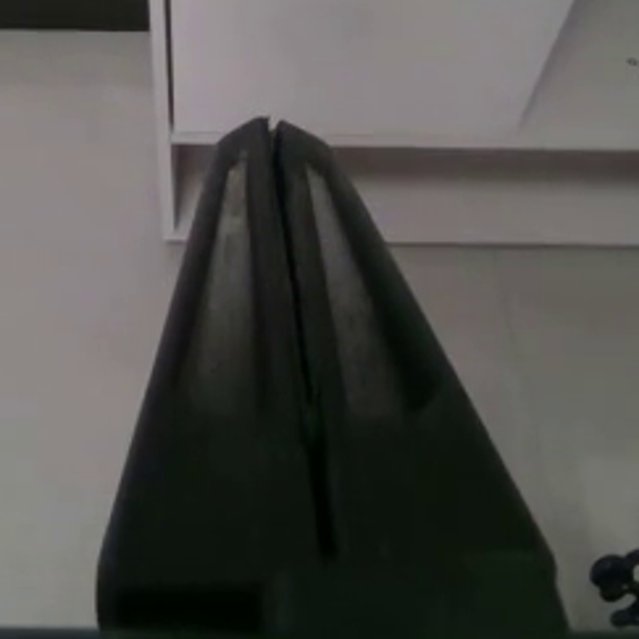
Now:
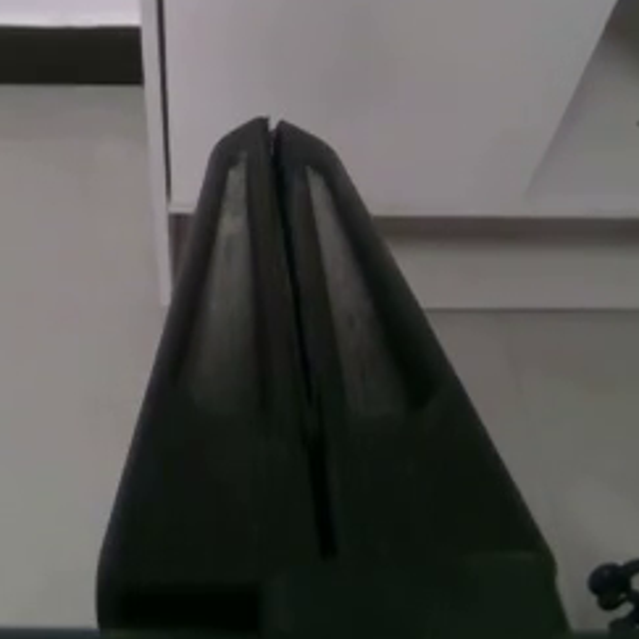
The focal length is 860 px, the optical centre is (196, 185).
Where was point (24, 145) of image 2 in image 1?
[30, 88]
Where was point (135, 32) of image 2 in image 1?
out of view
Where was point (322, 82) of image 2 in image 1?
[323, 8]
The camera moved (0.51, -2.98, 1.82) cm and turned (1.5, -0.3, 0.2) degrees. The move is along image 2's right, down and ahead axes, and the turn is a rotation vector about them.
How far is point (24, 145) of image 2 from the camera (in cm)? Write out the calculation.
Same point in image 1: (30, 88)
Lens distortion: small
Corrected for the turn = (30, 88) rotated by (-1.5, 0.3, -0.2) degrees = (35, 111)
Disparity in y = 111 − 145 = -34 px
Pixels from centre = 111 − 185 = -74 px
Depth = (focal length × move down − pixels from centre × move ahead) ÷ disparity = (860 × (-2.98) − (-74) × 1.82) ÷ (-34) = (-2562.8 − (-134.68)) ÷ (-34) = -2428.12 ÷ (-34) = 71.4 cm
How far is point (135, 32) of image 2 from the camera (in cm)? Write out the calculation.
Same point in image 1: out of view, so can't triangulate
Depth ≈ 71.1 cm
